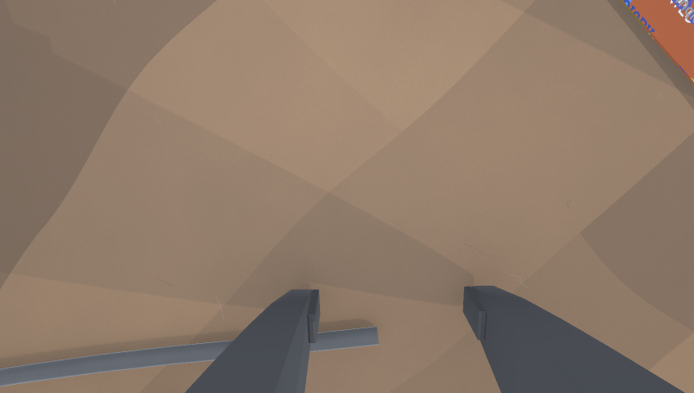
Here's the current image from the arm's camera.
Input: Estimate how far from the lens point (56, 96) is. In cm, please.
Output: Roughly 10.1 cm from the viewpoint.
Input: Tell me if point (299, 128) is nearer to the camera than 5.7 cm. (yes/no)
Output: no
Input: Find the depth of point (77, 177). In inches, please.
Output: Looks like 4.1 in.
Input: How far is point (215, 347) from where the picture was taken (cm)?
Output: 11.1 cm or so.
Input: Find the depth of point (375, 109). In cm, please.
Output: I'd estimate 10.1 cm.
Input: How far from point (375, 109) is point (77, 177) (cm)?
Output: approx 8.3 cm
